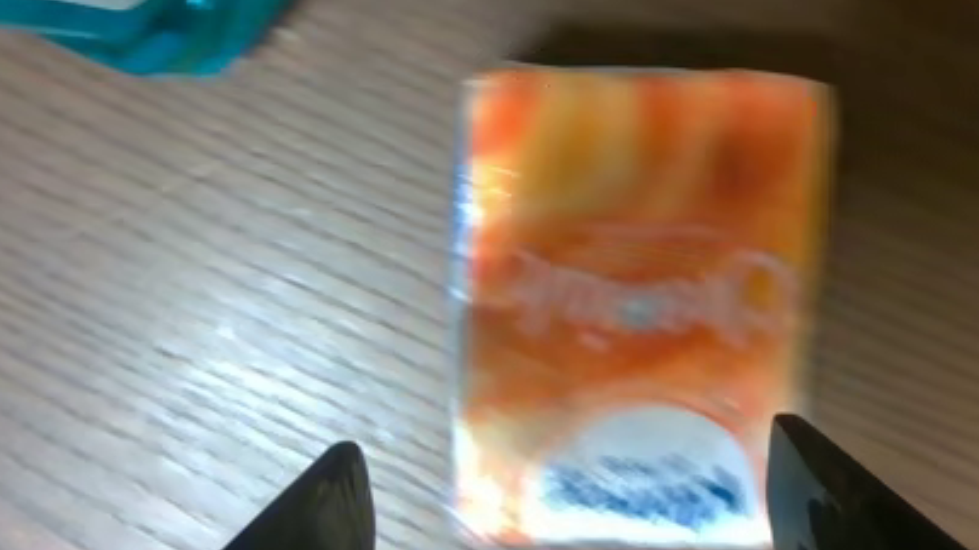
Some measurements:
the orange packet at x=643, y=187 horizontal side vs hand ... right
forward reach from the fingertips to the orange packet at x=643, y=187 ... 3.1 centimeters
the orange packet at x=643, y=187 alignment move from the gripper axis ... 1.4 centimeters to the right, 2.8 centimeters up
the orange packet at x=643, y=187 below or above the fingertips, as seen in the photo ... above
